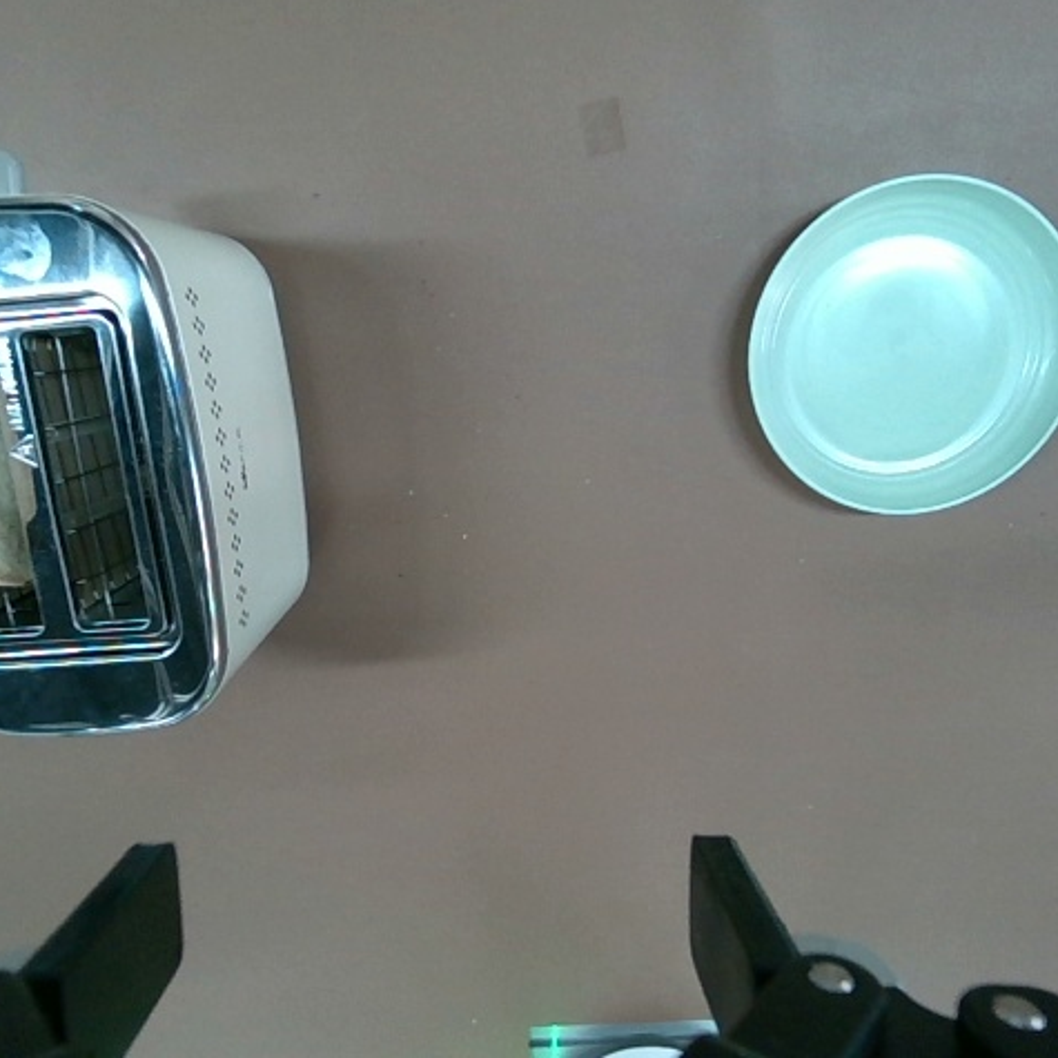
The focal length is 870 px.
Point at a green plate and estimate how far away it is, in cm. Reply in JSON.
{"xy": [921, 321], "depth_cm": 52.8}
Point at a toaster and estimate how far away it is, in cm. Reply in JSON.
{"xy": [123, 332], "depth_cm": 37.1}
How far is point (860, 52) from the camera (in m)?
0.497
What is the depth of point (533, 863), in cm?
63.6
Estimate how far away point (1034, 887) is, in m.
0.622
